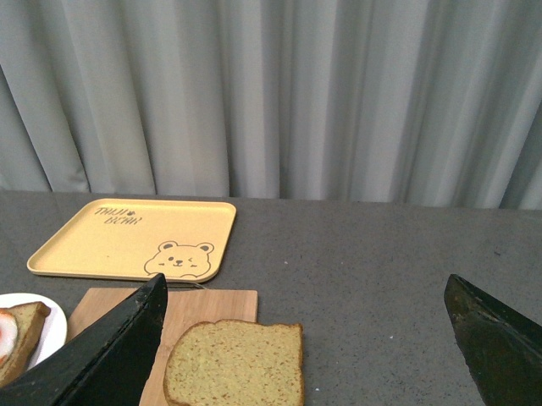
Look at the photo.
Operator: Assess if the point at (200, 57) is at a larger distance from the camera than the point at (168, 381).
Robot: Yes
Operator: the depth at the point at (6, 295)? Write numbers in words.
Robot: Eighteen inches
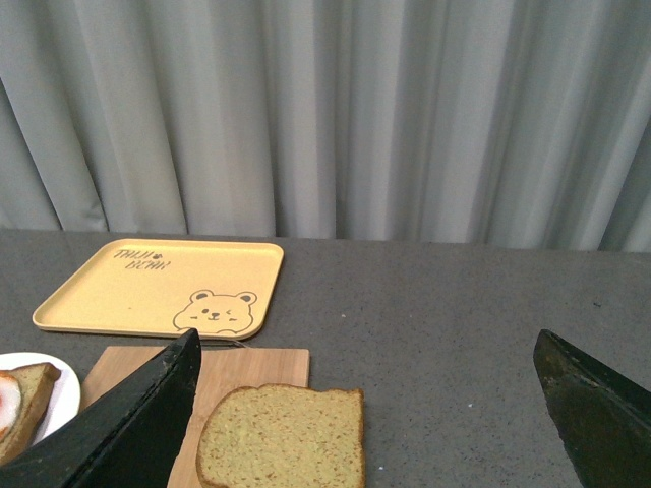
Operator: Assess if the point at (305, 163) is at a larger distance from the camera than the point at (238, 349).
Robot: Yes
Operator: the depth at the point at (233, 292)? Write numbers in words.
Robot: Twenty-three inches
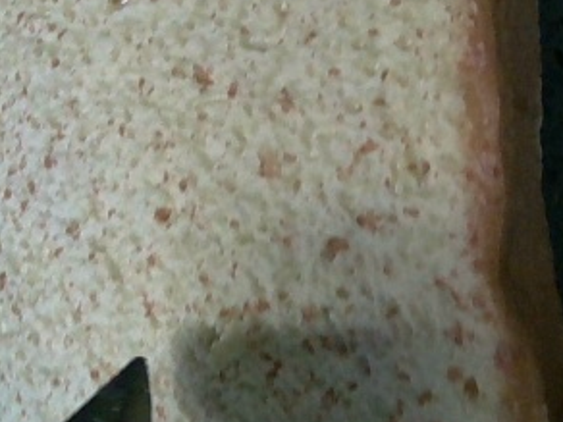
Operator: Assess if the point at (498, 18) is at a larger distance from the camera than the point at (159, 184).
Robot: No
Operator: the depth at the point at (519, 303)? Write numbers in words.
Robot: Three inches
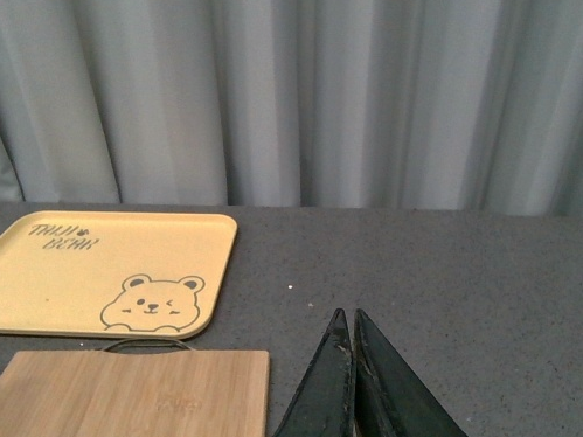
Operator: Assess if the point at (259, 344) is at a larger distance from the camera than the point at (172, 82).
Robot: No
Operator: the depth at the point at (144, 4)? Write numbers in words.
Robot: Twenty-one inches
